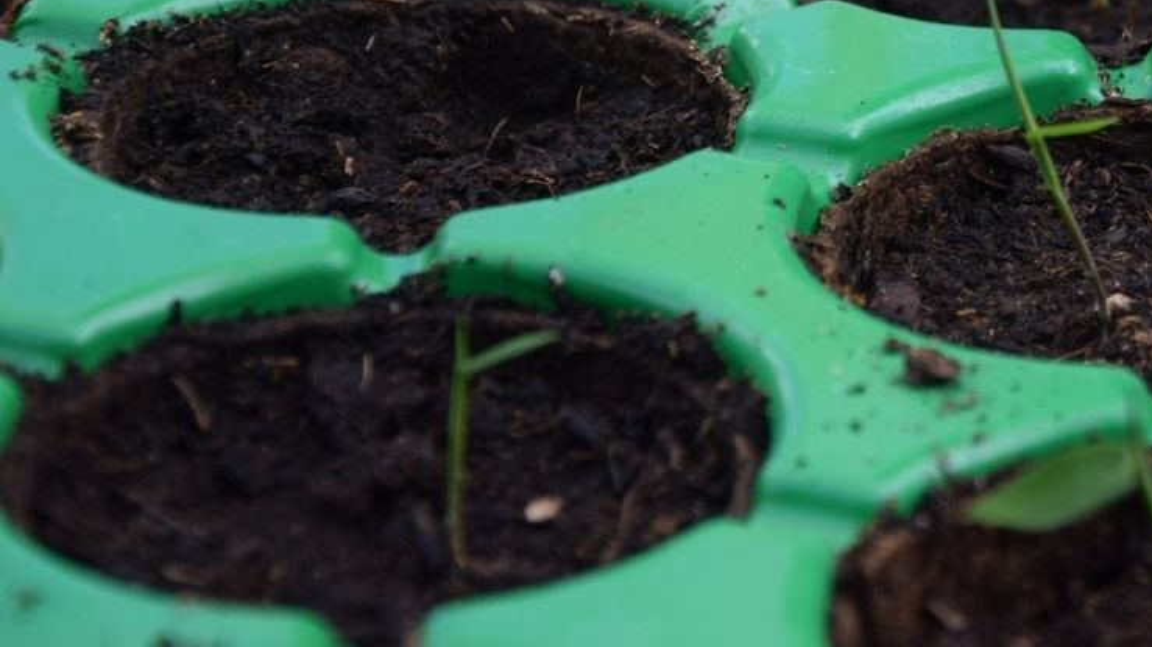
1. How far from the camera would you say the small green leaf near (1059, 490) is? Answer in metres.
0.313 metres.
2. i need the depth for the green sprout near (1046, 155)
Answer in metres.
0.364 metres.
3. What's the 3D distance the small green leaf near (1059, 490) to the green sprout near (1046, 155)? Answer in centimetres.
5.5 centimetres.
